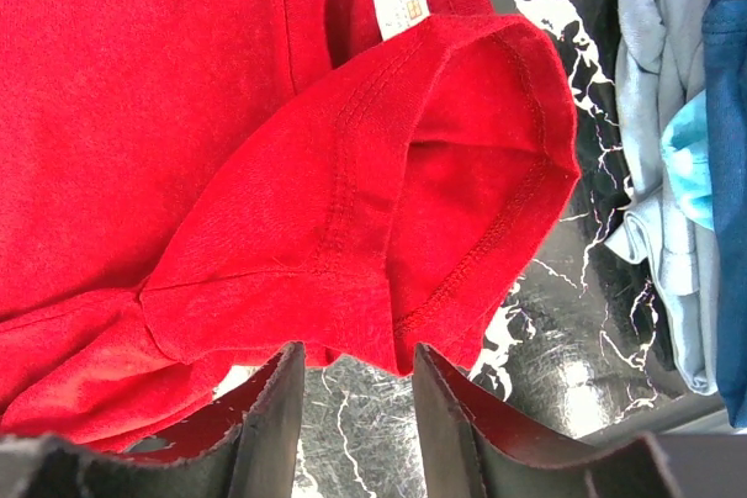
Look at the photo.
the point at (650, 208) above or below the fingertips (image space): Above
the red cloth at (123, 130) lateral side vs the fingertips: Left
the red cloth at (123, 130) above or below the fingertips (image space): Above
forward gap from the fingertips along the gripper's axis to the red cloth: 101 mm
